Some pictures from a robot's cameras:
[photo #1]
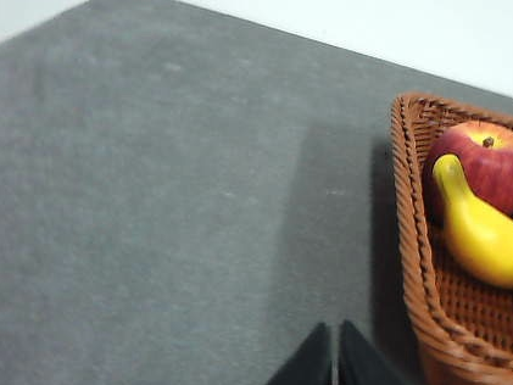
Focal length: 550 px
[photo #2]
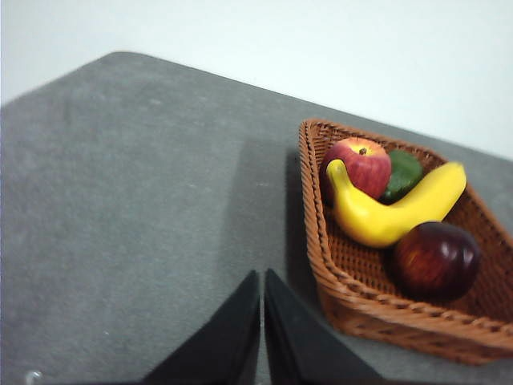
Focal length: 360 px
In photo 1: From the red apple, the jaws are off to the left as seen in the photo.
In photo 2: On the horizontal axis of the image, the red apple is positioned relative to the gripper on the right.
